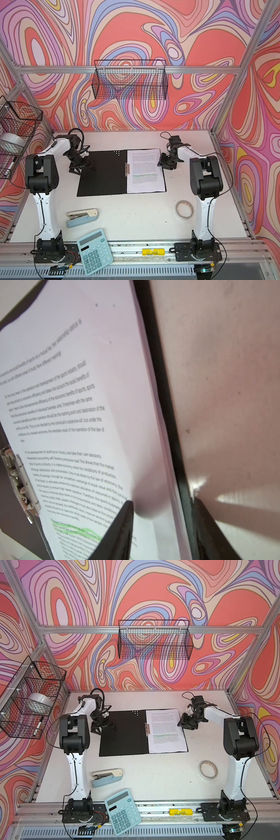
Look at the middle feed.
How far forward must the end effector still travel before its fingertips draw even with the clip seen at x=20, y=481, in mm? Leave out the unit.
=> 85
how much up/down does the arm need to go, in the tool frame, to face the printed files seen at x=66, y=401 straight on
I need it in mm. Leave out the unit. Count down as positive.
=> -49
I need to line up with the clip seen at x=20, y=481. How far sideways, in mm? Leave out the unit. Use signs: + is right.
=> -176
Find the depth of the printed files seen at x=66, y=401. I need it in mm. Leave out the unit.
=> 109
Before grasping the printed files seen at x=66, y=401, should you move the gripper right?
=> no
